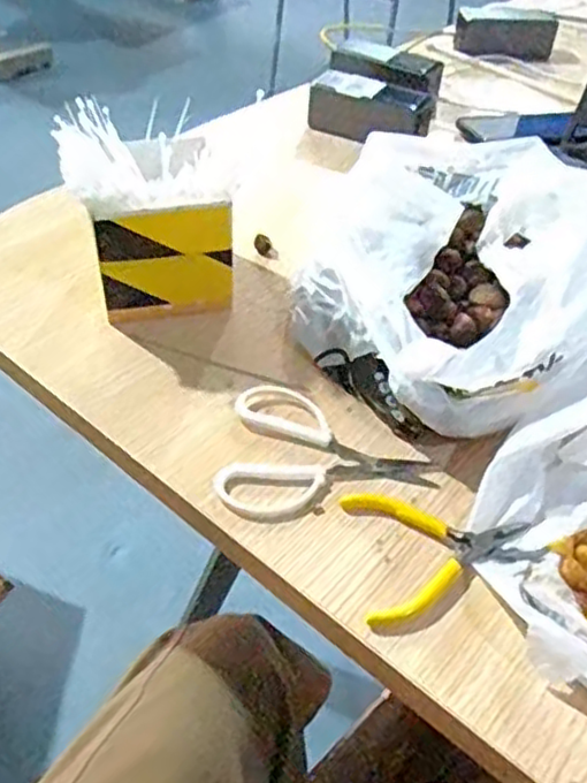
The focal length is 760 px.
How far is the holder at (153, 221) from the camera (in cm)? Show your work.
Opposite edges: (152, 106), (151, 315)
True size parallel to the image plane ≈ 16.0 cm
Size in the image = √((152 - 151)² + (315 - 106)²) = 209 px
Depth = focal length · true size / size in the image = 760 · 16.0 / 209 = 58.2 cm
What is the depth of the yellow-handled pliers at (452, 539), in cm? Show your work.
Opposite edges: (339, 502), (542, 552)
True size parallel to the image plane ≈ 12.6 cm
Size in the image = √((542 - 339)² + (552 - 502)²) = 209 px
Depth = focal length · true size / size in the image = 760 · 12.6 / 209 = 45.8 cm
